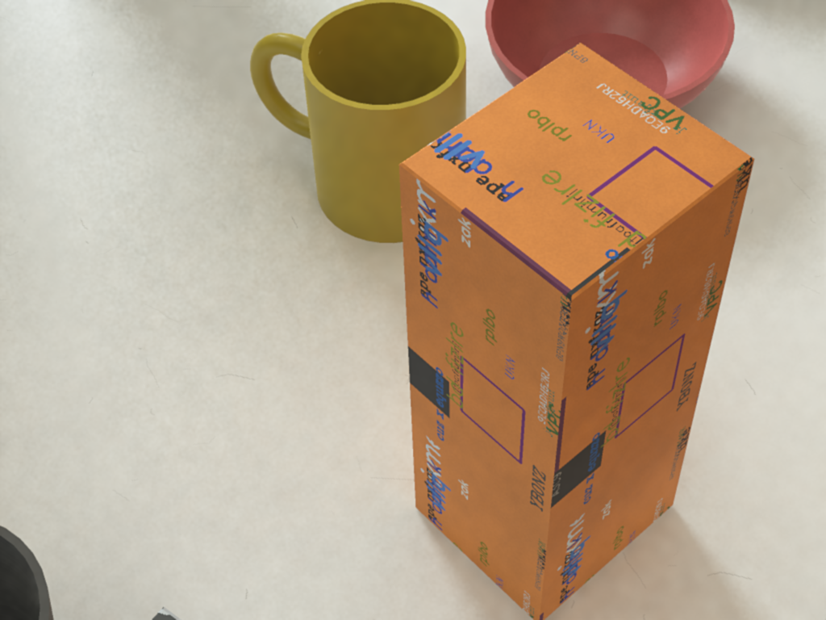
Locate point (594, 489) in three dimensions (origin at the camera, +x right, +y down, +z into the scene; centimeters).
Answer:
(6.3, 6.2, 49.1)

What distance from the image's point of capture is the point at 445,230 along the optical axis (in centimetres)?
41.6

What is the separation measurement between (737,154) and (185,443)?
0.283 m

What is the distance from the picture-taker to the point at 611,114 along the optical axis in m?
0.425

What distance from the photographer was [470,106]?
717 mm

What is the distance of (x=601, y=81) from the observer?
434 millimetres

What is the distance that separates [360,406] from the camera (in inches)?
23.84

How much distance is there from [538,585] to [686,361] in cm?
10.4

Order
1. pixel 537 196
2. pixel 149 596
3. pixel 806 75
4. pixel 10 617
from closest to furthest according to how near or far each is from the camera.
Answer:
pixel 537 196, pixel 10 617, pixel 149 596, pixel 806 75

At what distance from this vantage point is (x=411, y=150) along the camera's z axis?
616 millimetres

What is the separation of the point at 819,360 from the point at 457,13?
27.9 centimetres

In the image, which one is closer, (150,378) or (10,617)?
(10,617)

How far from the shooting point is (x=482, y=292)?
16.55 inches

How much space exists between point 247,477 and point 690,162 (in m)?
0.255

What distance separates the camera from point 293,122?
2.223ft

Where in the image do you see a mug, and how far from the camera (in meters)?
(371,72), 0.668 meters

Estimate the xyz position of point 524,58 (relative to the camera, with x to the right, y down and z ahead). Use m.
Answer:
(0.057, -0.129, 0.723)

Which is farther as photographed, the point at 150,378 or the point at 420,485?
the point at 150,378

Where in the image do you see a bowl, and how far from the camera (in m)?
(619, 35), 0.740 m
